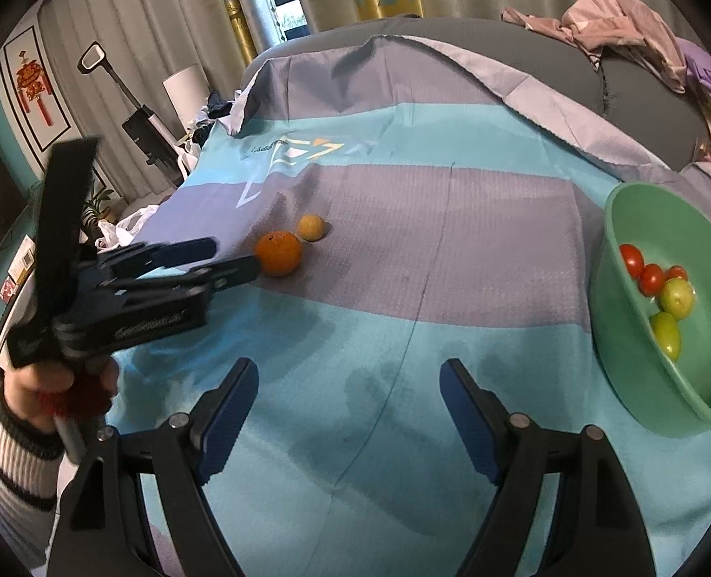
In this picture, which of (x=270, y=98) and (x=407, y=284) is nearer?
(x=407, y=284)

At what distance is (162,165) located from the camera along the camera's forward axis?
1065 millimetres

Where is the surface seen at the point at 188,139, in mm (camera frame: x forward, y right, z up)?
(576, -434, 388)

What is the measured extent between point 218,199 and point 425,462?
41.5 cm

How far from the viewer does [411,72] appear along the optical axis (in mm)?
378

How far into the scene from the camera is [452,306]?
0.635 ft

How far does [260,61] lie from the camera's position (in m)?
0.462

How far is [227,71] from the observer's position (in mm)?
851

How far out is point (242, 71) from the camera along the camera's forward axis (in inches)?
34.14

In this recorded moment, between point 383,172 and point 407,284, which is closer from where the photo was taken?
point 407,284

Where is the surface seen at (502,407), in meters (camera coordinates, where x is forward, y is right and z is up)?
(0.078, 0.048, -0.039)

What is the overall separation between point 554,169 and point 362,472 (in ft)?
1.239

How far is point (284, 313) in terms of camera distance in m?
0.227

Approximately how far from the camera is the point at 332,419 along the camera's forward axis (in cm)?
16.4

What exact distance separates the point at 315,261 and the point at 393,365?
0.402 ft

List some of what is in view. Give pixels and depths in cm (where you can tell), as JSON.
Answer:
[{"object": "vacuum", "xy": [142, 124], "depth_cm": 85.5}, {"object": "green bowl", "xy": [630, 370]}]

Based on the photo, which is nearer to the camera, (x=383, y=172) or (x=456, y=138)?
(x=383, y=172)

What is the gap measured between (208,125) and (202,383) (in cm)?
62.9
